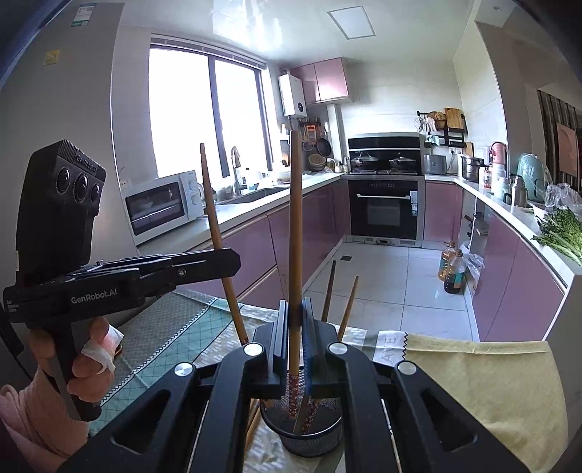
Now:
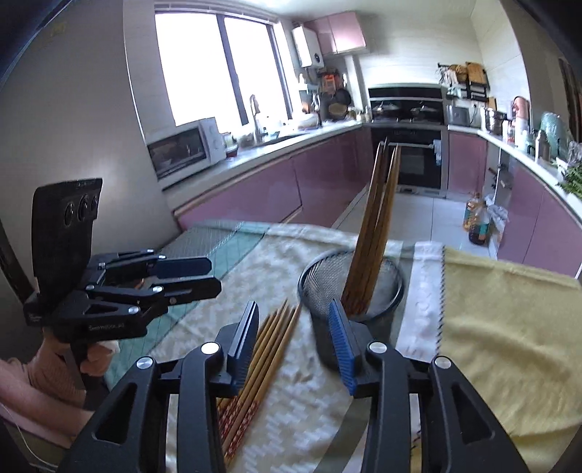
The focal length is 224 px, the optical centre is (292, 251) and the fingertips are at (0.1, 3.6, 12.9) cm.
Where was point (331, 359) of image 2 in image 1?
[290, 448]
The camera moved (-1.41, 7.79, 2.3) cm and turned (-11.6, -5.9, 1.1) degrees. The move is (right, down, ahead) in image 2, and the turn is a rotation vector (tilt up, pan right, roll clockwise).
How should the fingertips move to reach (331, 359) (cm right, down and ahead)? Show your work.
In image 1: (290, 448)
Lens distortion: too large to triangulate
Depth by eye ≈ 20.1 cm
Right of the camera ≈ 3.8 cm
Down from the camera ≈ 10.7 cm
Offset = (right, down, depth) − fingertips = (3.8, 10.7, 20.1) − (0.1, 3.6, 12.9) = (3.7, 7.1, 7.2) cm
Between the fingers? no
